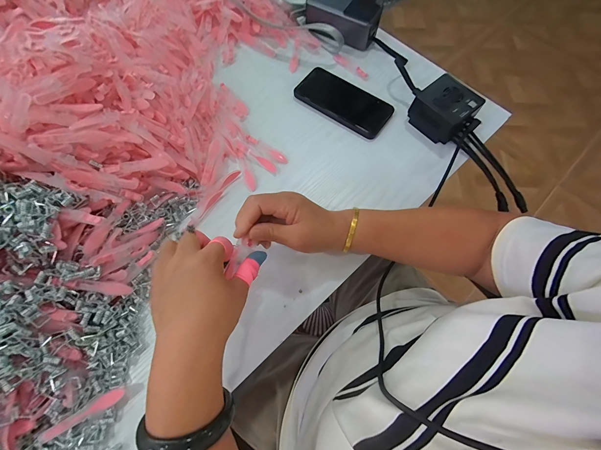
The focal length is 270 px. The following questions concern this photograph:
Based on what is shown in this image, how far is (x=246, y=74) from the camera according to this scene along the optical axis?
0.487 meters

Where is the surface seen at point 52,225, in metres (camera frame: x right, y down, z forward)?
(-0.276, 0.001, 0.304)

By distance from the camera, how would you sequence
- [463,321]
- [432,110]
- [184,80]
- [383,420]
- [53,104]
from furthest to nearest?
[184,80], [432,110], [53,104], [463,321], [383,420]

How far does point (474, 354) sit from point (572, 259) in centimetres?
11.6

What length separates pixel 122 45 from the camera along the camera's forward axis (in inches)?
17.30

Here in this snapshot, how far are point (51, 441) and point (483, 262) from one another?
1.678 ft

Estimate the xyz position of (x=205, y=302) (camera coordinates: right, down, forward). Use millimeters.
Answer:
(-81, 65, 232)

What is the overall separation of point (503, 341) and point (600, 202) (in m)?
1.719

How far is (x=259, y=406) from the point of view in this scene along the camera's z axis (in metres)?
0.431

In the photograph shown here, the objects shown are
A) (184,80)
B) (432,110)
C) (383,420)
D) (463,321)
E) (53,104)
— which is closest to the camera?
(383,420)

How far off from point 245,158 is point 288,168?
6.7cm

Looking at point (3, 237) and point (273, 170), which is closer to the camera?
point (3, 237)

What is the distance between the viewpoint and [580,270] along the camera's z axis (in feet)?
0.722

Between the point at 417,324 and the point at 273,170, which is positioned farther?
the point at 273,170

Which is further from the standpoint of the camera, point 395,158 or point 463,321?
point 395,158

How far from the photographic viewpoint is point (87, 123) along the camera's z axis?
0.335 m

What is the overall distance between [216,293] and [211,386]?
7.2 cm

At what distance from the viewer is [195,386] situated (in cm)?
21.0

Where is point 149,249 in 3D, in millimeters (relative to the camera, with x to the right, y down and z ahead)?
(-195, 31, 353)

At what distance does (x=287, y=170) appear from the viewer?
0.417m

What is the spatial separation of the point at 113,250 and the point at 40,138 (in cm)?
15.2

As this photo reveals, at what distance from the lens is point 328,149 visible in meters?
0.429

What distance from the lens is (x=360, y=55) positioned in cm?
50.0
